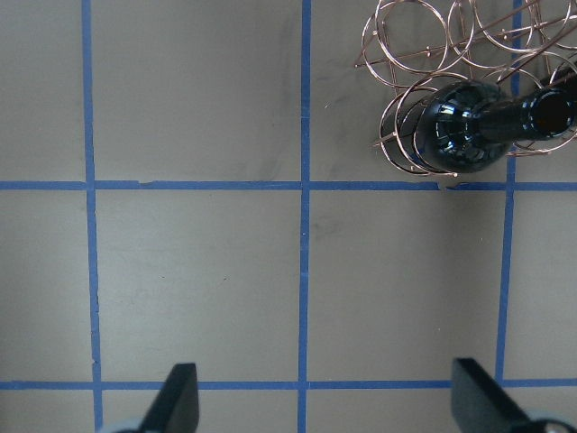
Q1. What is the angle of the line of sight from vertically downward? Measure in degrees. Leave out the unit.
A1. 6

